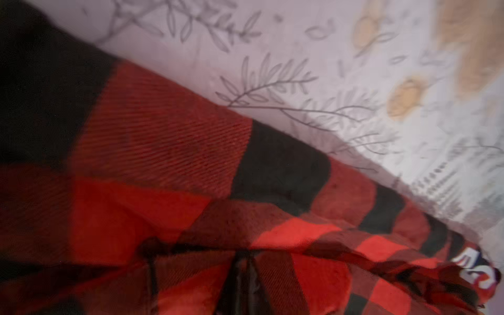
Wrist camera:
Prompt: If I'm the end effector, what's the offset to the cloth at pixel 307,232 from my fingertips?
Response: 3.5 cm to the right, 1.1 cm up and 1.0 cm forward.

